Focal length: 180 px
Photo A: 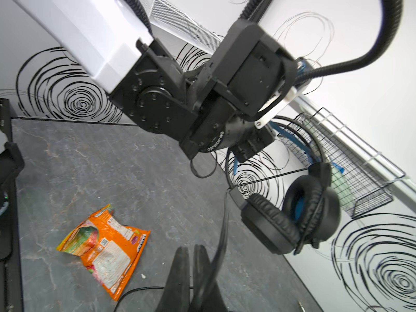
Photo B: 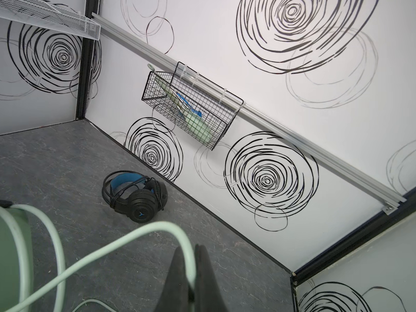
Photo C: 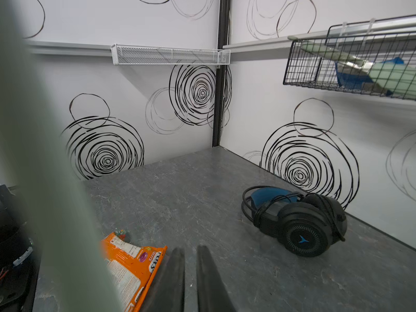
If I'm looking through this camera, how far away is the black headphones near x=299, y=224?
36.3 centimeters
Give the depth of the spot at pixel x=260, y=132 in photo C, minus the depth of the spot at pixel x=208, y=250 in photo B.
16.3 centimeters
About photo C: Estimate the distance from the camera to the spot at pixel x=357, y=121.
51.5 centimeters
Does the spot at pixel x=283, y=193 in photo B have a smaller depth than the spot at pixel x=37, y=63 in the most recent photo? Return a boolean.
false
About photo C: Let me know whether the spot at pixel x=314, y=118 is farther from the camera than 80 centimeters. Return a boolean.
false
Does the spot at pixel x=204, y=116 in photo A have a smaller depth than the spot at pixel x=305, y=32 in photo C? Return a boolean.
true
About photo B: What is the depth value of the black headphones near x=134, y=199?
50.2 centimeters
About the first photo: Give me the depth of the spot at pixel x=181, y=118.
17.0 centimeters
